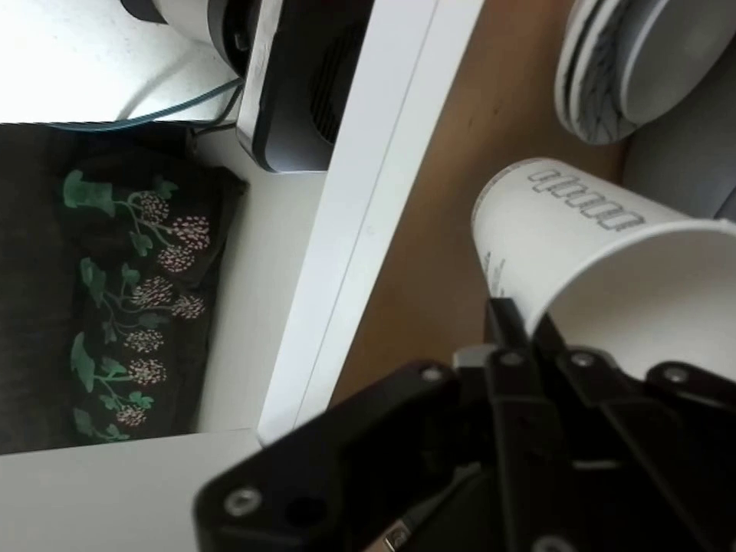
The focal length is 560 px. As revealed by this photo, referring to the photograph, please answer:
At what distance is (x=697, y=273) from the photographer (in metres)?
0.170

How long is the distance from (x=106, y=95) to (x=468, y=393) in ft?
2.319

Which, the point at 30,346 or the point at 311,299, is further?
the point at 30,346

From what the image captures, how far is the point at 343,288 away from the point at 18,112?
1.862 feet

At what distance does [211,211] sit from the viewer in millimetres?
1102

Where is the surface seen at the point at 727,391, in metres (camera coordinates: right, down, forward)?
(0.073, 0.024, 0.110)

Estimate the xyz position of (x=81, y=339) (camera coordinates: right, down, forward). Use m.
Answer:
(-0.663, 0.148, 1.367)

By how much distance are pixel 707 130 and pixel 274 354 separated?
997mm

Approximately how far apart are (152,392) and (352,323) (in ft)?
3.978

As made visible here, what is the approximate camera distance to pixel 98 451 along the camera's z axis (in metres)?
0.299

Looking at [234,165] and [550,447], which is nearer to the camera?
[550,447]

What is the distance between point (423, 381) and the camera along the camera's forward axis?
4.58 inches

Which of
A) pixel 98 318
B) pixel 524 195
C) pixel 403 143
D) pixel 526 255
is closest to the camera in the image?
pixel 526 255

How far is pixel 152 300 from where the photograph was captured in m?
1.198

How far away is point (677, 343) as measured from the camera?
0.183 meters

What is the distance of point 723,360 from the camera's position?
0.564 feet

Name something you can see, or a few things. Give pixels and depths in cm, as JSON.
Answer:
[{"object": "white cup", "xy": [560, 221], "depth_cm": 16.5}]

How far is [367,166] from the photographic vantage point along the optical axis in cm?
23.9
